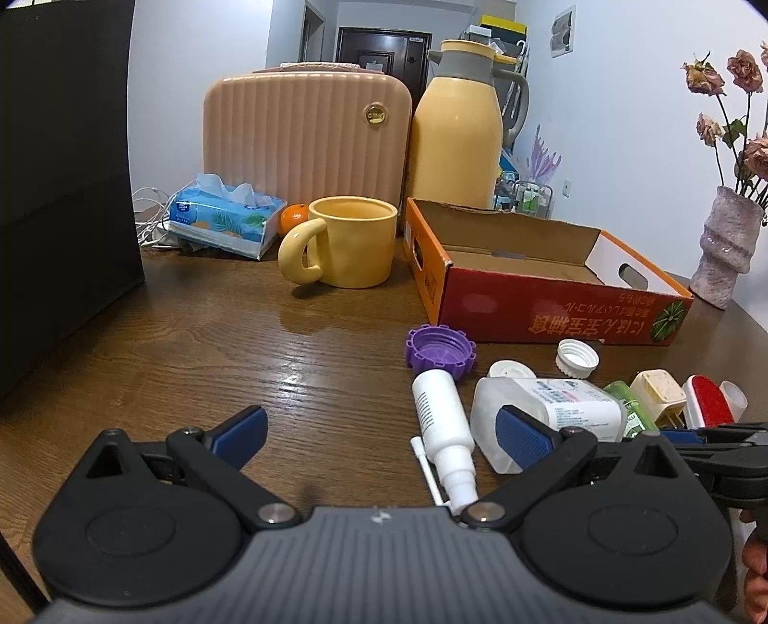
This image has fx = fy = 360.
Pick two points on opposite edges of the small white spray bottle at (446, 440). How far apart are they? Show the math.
Physical span: about 2.8 cm
Edge pixels: (424, 448), (470, 433)
Apparent span = sqrt((470 - 424)^2 + (448 - 433)^2) = 48 px
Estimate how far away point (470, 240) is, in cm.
50.0
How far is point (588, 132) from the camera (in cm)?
143.2
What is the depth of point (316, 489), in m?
0.18
